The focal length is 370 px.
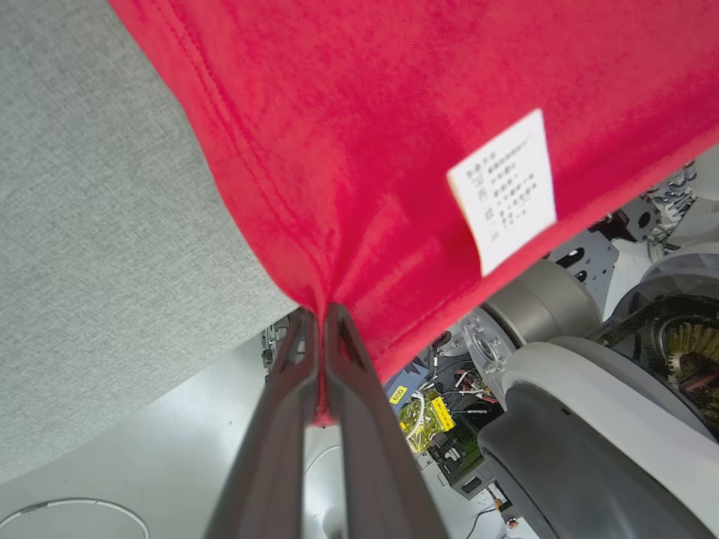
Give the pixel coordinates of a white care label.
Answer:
(505, 190)

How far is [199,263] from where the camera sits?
153 mm

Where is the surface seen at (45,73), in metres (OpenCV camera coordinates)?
(-0.106, -0.067, 0.108)

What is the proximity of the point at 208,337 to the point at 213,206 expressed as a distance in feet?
0.220

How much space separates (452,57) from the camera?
136 mm

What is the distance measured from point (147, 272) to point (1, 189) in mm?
61

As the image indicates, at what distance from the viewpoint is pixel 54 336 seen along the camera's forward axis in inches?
5.81

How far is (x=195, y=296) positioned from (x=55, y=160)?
0.076 m

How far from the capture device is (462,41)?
0.137 metres

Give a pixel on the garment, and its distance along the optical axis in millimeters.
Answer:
(404, 150), 140 millimeters

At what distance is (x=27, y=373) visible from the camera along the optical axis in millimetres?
152

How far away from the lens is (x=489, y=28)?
5.58 inches

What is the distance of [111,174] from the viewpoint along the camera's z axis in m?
0.127

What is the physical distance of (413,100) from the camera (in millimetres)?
135

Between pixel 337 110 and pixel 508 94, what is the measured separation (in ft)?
0.231

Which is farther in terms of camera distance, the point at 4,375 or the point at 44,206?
the point at 4,375

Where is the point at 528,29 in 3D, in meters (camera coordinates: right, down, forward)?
(0.065, -0.093, 0.146)
